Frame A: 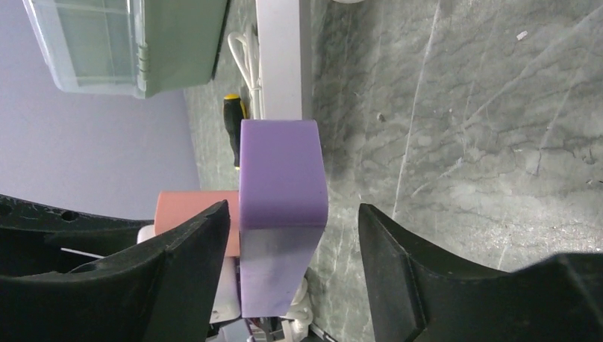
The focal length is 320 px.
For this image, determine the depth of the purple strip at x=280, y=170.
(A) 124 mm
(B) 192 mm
(A) 124 mm
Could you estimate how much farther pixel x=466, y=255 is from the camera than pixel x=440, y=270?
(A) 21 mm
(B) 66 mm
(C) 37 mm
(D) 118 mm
(D) 118 mm
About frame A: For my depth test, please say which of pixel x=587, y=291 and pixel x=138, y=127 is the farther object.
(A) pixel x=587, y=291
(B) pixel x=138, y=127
(B) pixel x=138, y=127
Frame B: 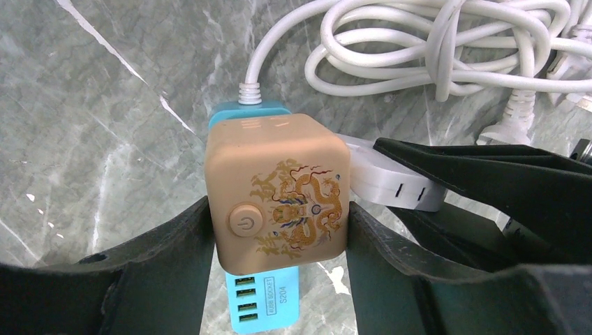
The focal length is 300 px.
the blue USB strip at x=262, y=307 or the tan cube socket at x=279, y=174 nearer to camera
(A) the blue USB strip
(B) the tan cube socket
(B) the tan cube socket
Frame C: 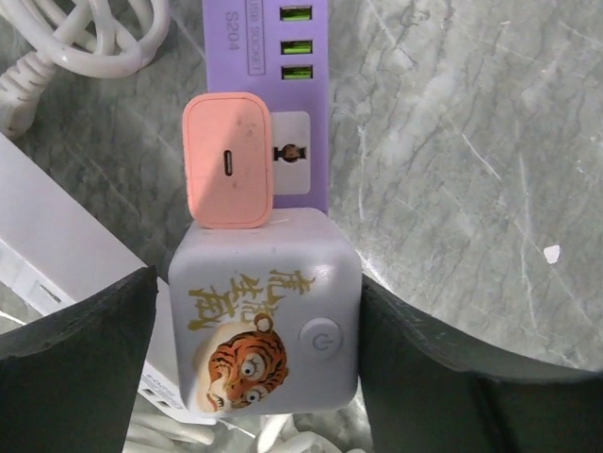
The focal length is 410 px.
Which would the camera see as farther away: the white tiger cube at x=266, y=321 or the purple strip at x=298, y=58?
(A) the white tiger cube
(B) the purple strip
(B) the purple strip
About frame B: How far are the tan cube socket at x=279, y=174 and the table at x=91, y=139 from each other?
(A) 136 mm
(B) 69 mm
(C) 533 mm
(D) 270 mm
(A) 136 mm
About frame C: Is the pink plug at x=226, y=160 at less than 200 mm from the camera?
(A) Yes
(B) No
(A) Yes
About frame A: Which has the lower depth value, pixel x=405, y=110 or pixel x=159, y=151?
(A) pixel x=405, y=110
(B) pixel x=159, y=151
(A) pixel x=405, y=110
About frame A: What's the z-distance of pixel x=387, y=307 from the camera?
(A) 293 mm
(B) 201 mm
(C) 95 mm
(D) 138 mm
(C) 95 mm
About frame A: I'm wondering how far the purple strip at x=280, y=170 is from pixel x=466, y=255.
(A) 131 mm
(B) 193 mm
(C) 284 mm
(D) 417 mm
(A) 131 mm
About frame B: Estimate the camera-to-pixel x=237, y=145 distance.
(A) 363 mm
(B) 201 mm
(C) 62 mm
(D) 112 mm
(D) 112 mm
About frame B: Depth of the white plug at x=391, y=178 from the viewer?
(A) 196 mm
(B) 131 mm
(B) 131 mm
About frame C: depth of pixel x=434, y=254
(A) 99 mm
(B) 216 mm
(B) 216 mm
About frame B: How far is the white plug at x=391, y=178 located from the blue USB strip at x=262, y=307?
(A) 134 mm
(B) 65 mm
(A) 134 mm
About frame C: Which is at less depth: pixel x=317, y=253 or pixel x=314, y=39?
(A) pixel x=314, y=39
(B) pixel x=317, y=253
(B) pixel x=317, y=253
